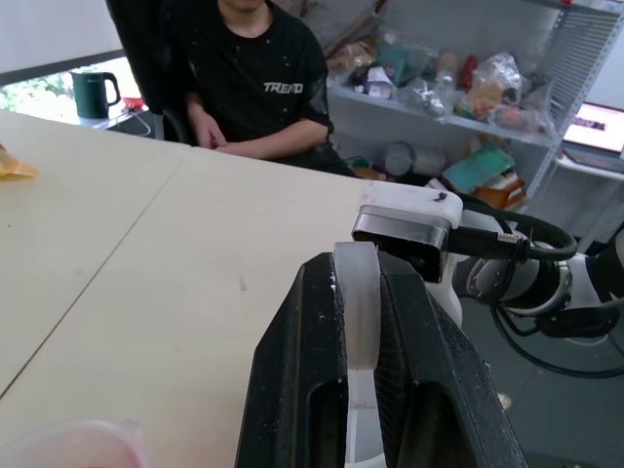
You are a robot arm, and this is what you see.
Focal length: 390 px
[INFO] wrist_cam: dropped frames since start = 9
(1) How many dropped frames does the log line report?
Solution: The log line reports 9 dropped frames.
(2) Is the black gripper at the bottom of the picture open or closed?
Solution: The gripper's fingers are close together, so it looks closed or nearly closed.
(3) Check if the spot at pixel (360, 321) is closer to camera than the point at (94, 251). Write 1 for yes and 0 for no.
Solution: 1
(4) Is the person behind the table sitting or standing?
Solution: Sitting
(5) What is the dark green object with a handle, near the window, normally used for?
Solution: Holding drinks
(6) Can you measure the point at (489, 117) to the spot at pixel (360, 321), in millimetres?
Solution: 1602
